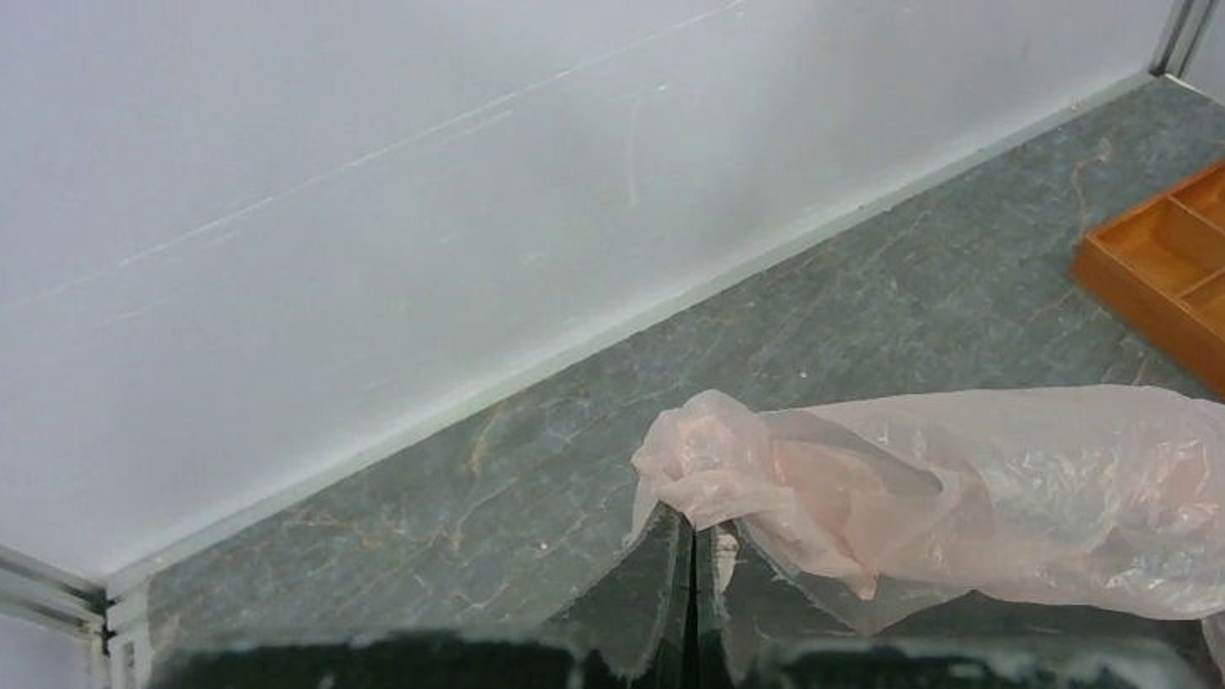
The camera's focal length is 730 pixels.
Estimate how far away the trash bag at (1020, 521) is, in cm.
16.4
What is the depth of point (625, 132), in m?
0.553
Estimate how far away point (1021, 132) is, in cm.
75.2
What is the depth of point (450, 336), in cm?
60.7
